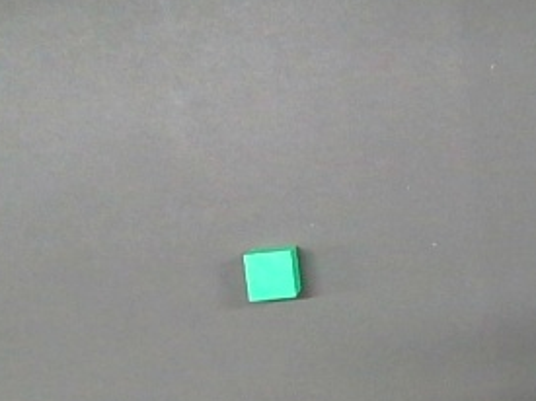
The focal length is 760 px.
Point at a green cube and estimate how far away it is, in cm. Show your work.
Position in the image: (271, 271)
Edge pixels: (269, 247), (275, 300)
Span in the image = sqrt((275 - 269)^2 + (300 - 247)^2) = 53 px
Actual span: about 4.0 cm
Depth = focal length * actual span / span in the image = 760 * 4.0 / 53 = 57.4 cm
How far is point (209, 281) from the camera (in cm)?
59.3
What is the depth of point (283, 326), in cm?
59.6
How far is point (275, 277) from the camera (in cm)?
56.9
